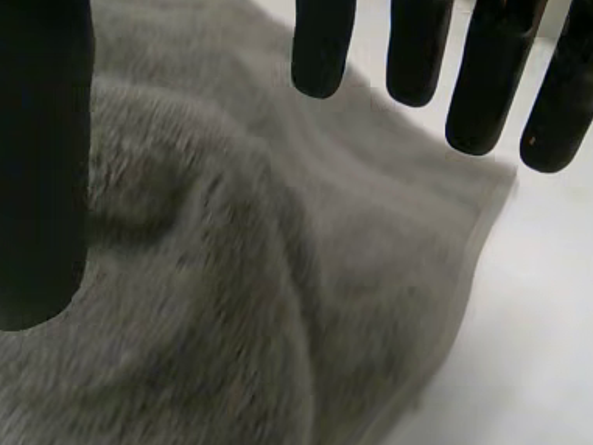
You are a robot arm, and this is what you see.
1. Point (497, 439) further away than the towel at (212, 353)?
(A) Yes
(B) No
(A)
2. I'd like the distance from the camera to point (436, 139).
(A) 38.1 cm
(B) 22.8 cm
(A)
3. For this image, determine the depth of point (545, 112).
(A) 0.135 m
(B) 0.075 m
(A)
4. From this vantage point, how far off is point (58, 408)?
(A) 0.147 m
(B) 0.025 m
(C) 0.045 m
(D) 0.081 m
(A)
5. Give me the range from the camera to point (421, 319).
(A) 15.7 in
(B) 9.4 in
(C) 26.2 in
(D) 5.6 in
(B)
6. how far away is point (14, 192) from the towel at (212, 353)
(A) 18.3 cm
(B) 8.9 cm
(B)
